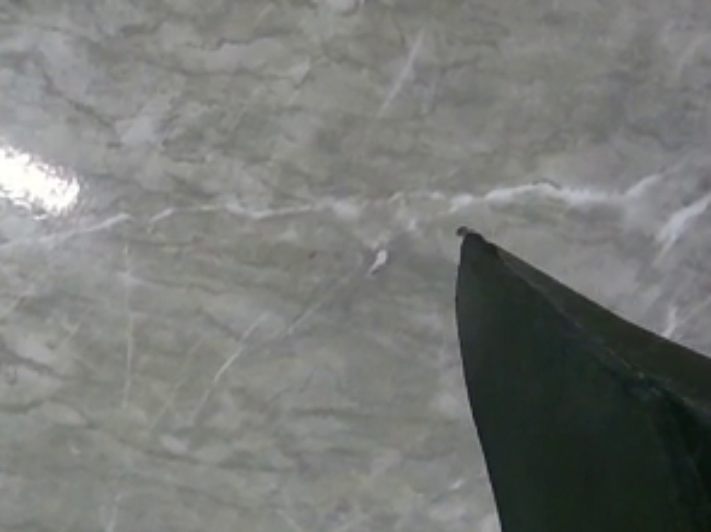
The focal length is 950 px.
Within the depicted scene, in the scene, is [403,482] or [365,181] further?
[403,482]

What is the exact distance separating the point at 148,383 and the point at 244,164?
0.084 meters

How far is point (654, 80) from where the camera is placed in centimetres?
29.4

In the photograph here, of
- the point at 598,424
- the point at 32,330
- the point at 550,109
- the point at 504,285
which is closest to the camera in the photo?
the point at 598,424

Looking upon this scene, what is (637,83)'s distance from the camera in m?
0.294

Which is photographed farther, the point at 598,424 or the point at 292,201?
the point at 292,201

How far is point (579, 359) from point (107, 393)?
249 millimetres

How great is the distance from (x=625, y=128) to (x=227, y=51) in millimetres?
123

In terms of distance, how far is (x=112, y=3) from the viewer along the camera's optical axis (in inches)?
11.32

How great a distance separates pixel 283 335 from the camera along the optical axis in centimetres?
31.9

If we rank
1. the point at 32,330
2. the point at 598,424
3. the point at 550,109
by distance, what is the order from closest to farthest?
the point at 598,424, the point at 550,109, the point at 32,330

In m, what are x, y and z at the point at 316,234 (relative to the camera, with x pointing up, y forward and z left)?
(0.010, 0.309, 0.013)

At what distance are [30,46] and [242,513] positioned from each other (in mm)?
175

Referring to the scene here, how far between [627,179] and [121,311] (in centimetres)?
16.7

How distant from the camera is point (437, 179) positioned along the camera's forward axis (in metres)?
0.303

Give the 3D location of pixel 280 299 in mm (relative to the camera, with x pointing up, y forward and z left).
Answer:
(-11, 315, 25)

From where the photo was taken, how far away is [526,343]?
0.399ft

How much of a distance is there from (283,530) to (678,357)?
25.5 cm

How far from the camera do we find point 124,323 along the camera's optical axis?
318mm

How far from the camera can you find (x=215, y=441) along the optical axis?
1.082 feet

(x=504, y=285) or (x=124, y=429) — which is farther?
(x=124, y=429)

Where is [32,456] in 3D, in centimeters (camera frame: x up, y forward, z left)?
(-6.8, 33.3, 11.4)

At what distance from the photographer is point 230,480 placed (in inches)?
13.15
